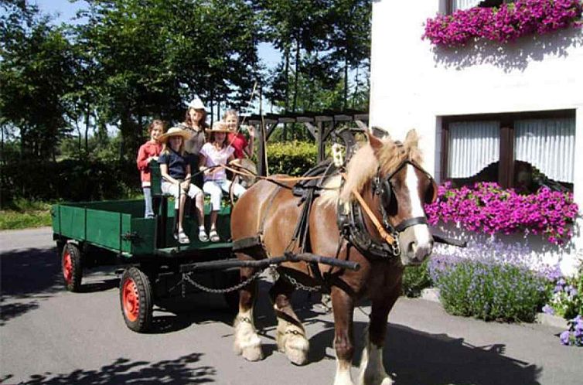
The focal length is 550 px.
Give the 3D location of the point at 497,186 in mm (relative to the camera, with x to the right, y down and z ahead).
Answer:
(3039, -86, 8180)

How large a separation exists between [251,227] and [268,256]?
0.46m

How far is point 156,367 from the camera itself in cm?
507

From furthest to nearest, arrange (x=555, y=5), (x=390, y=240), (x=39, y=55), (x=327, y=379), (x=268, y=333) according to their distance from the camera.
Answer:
(x=39, y=55)
(x=555, y=5)
(x=268, y=333)
(x=327, y=379)
(x=390, y=240)

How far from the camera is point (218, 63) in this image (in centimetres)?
2006

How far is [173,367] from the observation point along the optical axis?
5.07 m

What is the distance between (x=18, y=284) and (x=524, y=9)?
8.55 meters

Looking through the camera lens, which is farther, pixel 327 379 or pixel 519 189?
pixel 519 189

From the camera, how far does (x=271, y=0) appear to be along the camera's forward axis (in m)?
21.5

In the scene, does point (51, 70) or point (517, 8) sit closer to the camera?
point (517, 8)

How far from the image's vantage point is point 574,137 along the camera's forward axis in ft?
25.3

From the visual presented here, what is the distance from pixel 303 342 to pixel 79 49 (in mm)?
17558

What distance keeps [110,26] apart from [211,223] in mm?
16182

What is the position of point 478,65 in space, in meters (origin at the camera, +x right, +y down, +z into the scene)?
(2.87, -1.95, 8.52)

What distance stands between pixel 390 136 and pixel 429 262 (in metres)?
4.25

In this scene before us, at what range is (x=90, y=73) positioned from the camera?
2027cm

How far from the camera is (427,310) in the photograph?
7180mm

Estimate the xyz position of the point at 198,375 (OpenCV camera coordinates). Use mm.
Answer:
(-820, 1608, 4879)

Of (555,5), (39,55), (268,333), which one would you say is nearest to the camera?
(268,333)

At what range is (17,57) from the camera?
63.1 feet

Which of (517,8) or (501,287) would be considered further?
(517,8)

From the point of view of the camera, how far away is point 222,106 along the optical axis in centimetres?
2222

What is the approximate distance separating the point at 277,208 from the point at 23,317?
3854 mm
